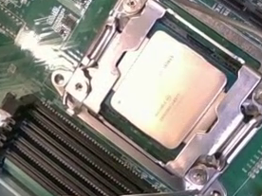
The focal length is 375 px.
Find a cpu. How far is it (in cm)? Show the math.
Pixel: (168, 101)
Edge pixels: (139, 129), (195, 51)
Size in the image = sqrt((195 - 139)^2 + (129 - 51)^2) = 96 px
True size ≈ 4.3 cm
Distance = focal length * true size / size in the image = 375 * 4.3 / 96 = 16.8 cm
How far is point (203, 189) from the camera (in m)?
0.174
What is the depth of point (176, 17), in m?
0.162
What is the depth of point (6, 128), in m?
0.186
